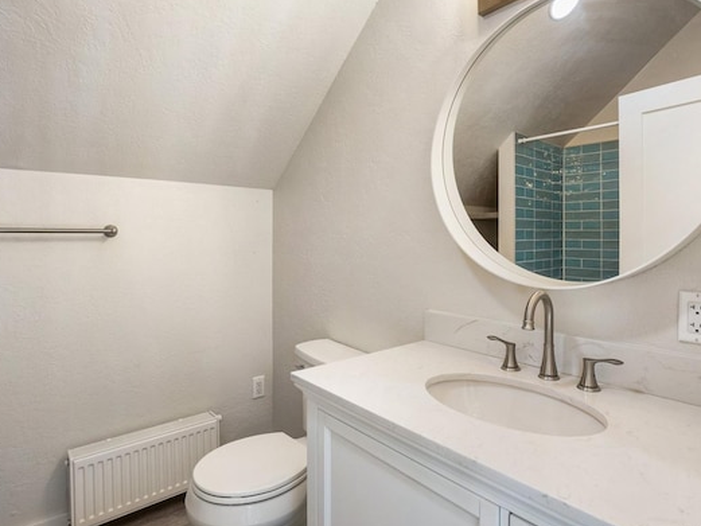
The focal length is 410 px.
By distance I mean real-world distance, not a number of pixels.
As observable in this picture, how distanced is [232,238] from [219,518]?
4.07ft

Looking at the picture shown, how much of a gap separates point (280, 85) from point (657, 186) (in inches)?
53.7

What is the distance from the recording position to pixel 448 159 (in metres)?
1.34

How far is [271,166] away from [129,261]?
0.79 meters

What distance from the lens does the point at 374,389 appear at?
959 mm

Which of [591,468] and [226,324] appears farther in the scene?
[226,324]

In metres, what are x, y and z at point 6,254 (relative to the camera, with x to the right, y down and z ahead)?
(-1.28, -0.03, 1.50)

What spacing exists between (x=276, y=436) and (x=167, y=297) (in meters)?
0.82

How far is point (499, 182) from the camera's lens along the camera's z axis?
1.24m

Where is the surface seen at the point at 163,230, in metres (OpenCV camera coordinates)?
(-0.85, -0.15, 1.84)

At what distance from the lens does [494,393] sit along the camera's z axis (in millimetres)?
1076

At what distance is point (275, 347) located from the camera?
7.25 ft

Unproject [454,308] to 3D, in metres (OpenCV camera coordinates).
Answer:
(0.33, 0.15, 1.32)

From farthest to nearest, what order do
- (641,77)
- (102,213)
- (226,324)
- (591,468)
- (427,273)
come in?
(226,324), (102,213), (427,273), (641,77), (591,468)

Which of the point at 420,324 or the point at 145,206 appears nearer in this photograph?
the point at 420,324

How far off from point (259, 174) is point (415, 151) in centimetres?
92

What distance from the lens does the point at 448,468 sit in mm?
716

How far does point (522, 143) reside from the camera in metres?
1.19

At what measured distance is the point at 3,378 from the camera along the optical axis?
1.50 metres

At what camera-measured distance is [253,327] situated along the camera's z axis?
216 centimetres

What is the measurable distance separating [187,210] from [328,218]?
677 mm

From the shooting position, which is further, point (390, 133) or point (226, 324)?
point (226, 324)

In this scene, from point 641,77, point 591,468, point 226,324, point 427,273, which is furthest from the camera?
point 226,324
